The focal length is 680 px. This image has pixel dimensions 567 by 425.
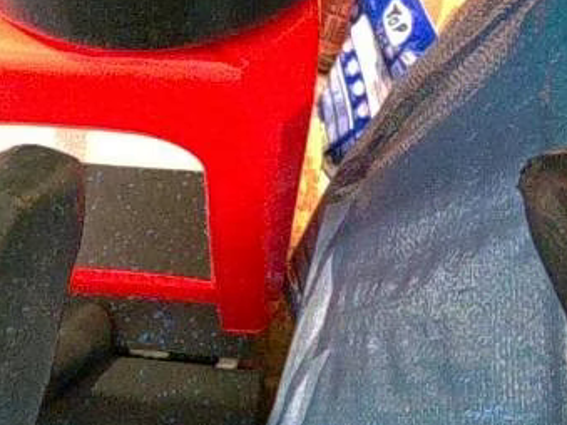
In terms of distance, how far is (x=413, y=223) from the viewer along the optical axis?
1.121 feet

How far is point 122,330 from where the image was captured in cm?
71.1

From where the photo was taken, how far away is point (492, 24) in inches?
13.08

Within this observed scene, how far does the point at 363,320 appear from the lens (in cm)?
35.4

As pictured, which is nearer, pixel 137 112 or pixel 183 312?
pixel 137 112

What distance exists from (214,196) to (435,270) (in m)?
0.167

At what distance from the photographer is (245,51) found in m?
0.327

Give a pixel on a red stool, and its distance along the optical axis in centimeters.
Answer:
(251, 112), 35.4 centimeters

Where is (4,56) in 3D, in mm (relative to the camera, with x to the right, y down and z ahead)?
(-133, -74, 307)

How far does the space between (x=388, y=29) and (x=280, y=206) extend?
1.179ft

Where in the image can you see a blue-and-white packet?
(380,46)

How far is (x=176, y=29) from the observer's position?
29.4cm

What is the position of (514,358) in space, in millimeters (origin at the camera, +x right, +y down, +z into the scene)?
(77, 49, 239)

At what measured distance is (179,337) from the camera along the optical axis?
0.713 metres

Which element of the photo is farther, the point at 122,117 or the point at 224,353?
the point at 224,353

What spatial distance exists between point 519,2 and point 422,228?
0.111m

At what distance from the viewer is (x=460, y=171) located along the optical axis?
31.6 centimetres

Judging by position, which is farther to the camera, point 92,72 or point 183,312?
point 183,312

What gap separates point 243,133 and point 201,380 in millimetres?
388
